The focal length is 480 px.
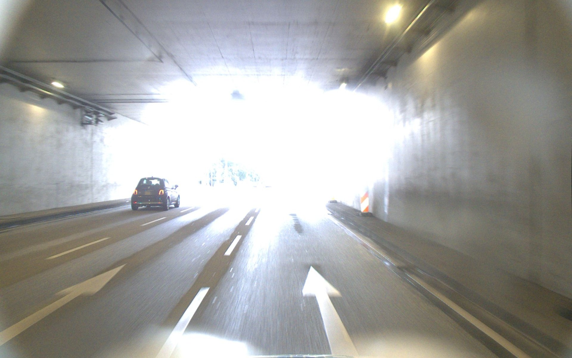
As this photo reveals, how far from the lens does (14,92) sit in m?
16.7

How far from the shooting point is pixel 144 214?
19.7m

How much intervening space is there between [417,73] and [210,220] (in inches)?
347

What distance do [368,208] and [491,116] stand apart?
10028 mm

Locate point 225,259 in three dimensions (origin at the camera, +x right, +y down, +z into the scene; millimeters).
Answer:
(-1206, 1471, 8878)

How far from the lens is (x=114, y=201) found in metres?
26.6

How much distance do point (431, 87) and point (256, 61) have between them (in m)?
6.84

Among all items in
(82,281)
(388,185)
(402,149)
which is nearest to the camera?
(82,281)

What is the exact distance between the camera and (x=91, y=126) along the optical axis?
77.9 feet

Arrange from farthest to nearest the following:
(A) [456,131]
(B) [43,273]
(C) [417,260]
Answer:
1. (A) [456,131]
2. (C) [417,260]
3. (B) [43,273]

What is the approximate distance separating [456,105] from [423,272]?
10.9 feet

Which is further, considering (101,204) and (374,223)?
(101,204)

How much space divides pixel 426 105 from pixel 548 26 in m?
5.04

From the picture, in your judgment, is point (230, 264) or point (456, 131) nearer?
point (230, 264)

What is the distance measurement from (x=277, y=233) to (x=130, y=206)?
47.2 ft

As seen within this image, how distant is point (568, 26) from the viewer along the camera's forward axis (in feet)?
18.6

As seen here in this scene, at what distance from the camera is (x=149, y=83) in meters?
19.2

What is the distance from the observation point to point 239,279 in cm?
729

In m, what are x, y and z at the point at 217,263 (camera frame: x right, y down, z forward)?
(-1.31, 1.49, 8.59)

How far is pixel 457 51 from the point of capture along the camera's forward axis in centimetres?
911

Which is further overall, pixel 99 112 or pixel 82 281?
pixel 99 112

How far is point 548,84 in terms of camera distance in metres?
6.12

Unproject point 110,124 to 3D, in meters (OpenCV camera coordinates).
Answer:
(-9.96, -2.73, 26.56)
